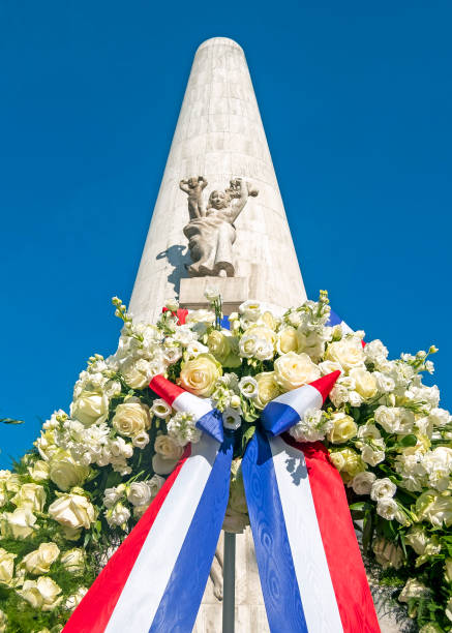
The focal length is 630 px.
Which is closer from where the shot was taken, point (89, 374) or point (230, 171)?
point (89, 374)

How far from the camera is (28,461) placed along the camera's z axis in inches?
137

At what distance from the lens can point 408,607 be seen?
2.48 meters

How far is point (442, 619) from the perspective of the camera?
2383 mm

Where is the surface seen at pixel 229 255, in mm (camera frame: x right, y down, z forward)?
(38, -735, 7598)

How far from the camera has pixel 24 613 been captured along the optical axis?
264 cm

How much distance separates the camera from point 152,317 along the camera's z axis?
8.41 metres

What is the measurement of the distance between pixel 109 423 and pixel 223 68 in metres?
10.8

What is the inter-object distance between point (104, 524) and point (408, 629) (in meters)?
1.37

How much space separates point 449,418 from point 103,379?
66.3 inches

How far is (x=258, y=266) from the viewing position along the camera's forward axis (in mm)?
8414

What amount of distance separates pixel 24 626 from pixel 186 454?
97 cm

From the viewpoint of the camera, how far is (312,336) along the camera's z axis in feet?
9.43

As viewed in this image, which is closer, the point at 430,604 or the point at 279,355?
the point at 430,604

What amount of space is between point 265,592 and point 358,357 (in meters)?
1.10

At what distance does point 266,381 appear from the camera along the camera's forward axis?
279cm

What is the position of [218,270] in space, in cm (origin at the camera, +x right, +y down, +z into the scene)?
(-9, -56, 754)

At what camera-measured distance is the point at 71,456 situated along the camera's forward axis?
9.44ft

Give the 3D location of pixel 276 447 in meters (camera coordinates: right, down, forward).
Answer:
(0.22, 0.58, 2.76)

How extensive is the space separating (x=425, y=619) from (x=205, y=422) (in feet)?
3.74

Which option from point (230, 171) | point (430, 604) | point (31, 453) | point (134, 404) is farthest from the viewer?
point (230, 171)

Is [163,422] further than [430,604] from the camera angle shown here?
Yes

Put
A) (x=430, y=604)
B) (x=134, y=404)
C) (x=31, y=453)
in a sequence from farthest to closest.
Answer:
(x=31, y=453)
(x=134, y=404)
(x=430, y=604)
